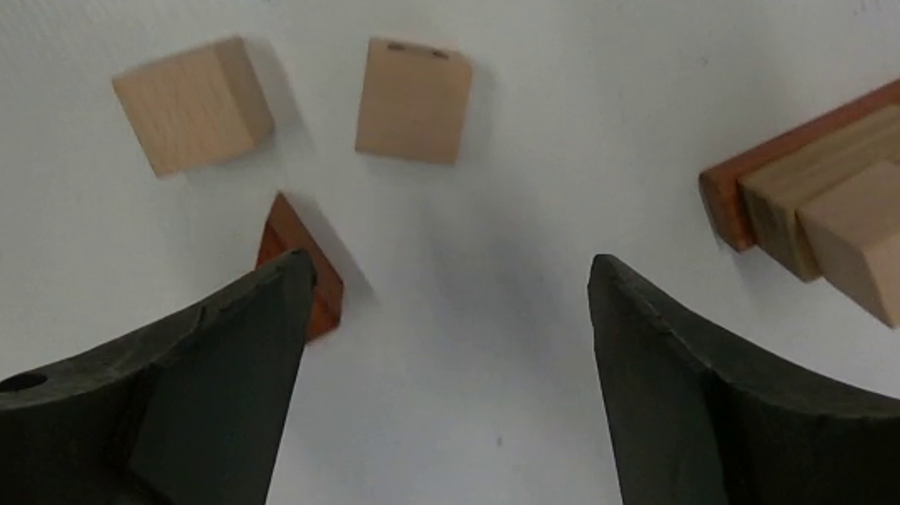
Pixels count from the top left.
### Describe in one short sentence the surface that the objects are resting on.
The objects rest on a plain, pale grey or white surface.

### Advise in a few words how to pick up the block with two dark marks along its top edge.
Grip it by two opposite sides.

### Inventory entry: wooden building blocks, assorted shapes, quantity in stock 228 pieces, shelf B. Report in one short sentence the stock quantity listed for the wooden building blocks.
The listed stock quantity is 228 pieces.

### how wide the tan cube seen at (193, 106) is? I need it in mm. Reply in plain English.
38 mm wide.

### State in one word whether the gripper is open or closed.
Open

